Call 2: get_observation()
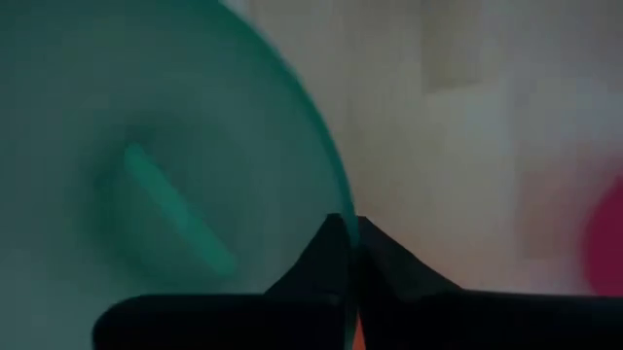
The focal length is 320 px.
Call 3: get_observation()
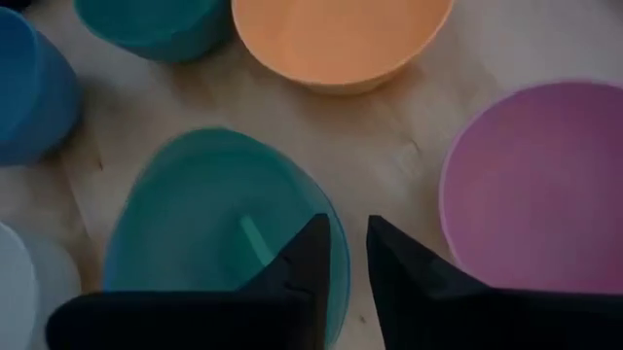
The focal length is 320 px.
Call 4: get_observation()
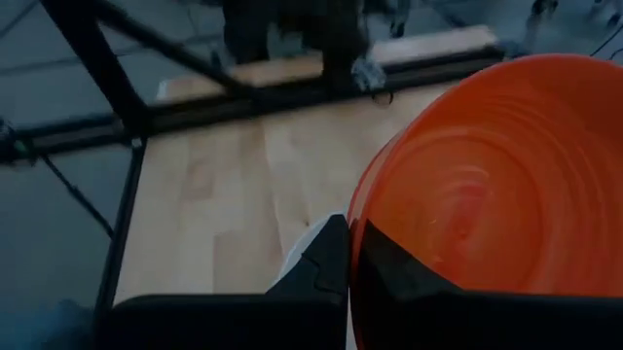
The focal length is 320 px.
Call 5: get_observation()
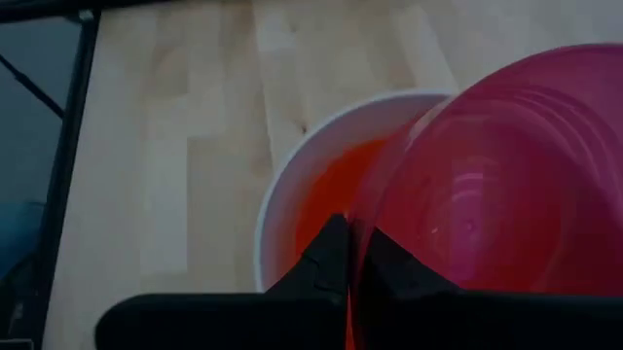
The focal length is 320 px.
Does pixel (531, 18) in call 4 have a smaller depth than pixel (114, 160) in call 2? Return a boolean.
false
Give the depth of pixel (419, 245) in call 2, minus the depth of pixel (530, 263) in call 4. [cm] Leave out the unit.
3.0
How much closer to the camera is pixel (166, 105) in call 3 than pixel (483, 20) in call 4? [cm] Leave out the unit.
214.4
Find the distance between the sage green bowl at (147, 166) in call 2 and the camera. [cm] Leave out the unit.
14.1
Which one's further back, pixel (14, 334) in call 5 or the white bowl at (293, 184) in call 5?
pixel (14, 334) in call 5
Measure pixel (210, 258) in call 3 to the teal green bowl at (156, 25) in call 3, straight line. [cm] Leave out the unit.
24.1
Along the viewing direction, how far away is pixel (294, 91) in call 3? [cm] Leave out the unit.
29.6
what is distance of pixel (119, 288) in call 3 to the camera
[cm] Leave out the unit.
21.8
